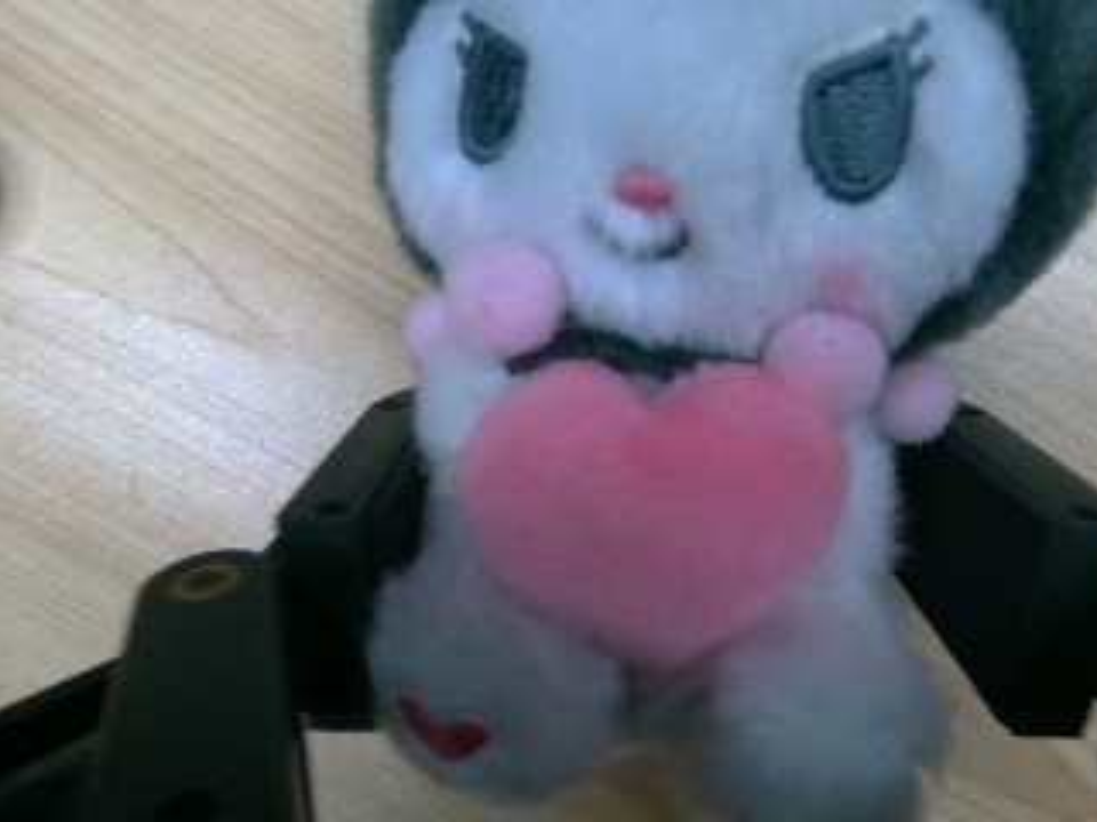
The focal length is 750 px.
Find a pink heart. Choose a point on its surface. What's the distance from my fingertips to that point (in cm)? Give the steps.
Where the fingertips would meet: pixel (664, 454), depth ≈ 11.2 cm
Pink heart: pixel (653, 505), depth ≈ 5.6 cm
Ahead = object depth − fingertip depth = 5.6 − 11.2 = -5.6 cm
Right of the fingertips ≈ -0.5 cm
Down from the fingertips ≈ 0.1 cm
Total distance = √(ahead² + right² + down²) = √((-5.6)² + (-0.5)² + 0.1²) = 5.6 cm
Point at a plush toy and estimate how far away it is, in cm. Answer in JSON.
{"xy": [731, 193], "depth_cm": 5.7}
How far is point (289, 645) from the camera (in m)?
0.063
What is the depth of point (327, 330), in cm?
10.7
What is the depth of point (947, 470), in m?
0.080
